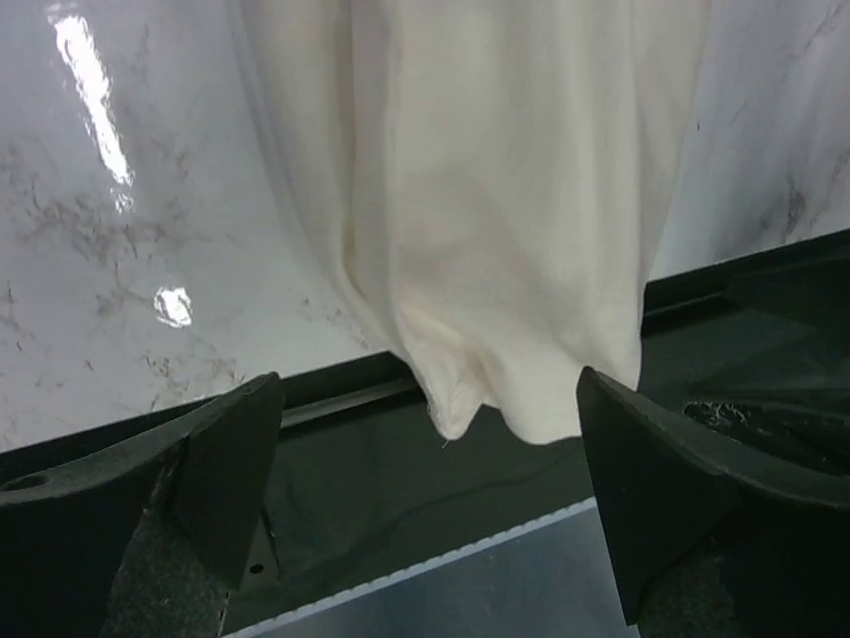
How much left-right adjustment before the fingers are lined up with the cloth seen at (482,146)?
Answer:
From here, 2.2 cm to the right.
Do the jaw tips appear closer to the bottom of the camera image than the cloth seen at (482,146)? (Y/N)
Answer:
Y.
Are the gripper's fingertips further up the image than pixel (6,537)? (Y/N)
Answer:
Y.
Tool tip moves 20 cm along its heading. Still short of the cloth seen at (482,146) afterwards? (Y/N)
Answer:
N
